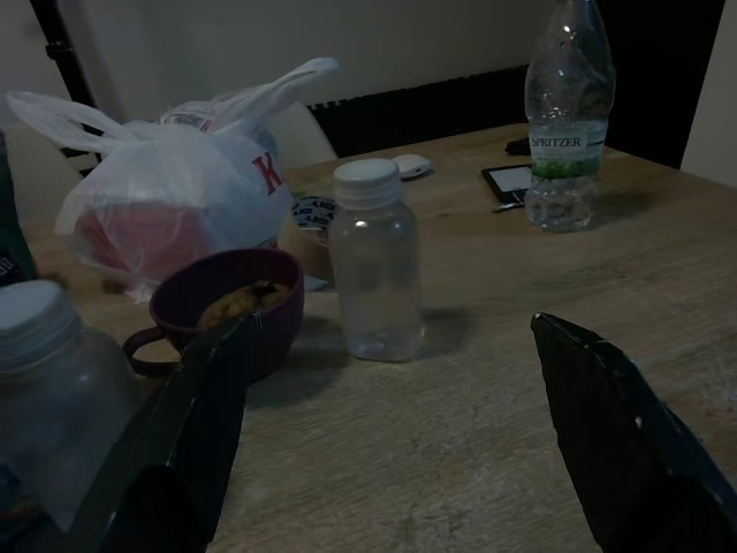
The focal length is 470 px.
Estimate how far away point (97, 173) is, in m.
0.408
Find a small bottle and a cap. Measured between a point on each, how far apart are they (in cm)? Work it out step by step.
Small bottle: at (372, 239), depth ≈ 27.4 cm
Cap: at (366, 183), depth ≈ 26.1 cm
Difference in the image plane ≈ 3.0 cm
Depth difference = 27.4 - 26.1 = 1.3 cm
Distance = √(difference in the image plane² + depth difference²) = √(3.0² + 1.3²) = 3.3 cm
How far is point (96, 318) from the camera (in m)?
0.406
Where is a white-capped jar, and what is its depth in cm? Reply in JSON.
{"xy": [70, 392], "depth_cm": 18.2}
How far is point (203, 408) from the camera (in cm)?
7.5
